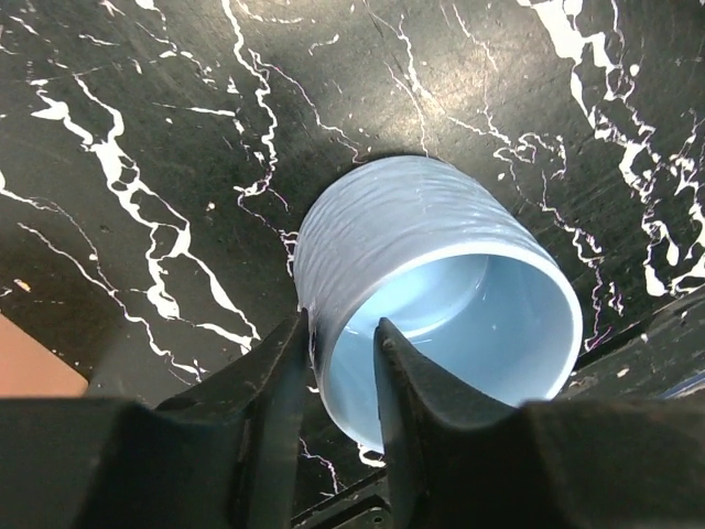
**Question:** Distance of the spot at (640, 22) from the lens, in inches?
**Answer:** Roughly 7.1 in from the viewpoint.

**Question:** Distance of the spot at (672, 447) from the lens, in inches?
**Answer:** Roughly 1.2 in from the viewpoint.

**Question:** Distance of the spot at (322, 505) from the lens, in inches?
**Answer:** Roughly 12.1 in from the viewpoint.

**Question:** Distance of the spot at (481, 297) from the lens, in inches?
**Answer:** Roughly 8.0 in from the viewpoint.

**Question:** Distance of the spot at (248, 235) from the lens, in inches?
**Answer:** Roughly 8.0 in from the viewpoint.

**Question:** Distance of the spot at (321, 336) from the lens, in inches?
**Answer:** Roughly 5.2 in from the viewpoint.

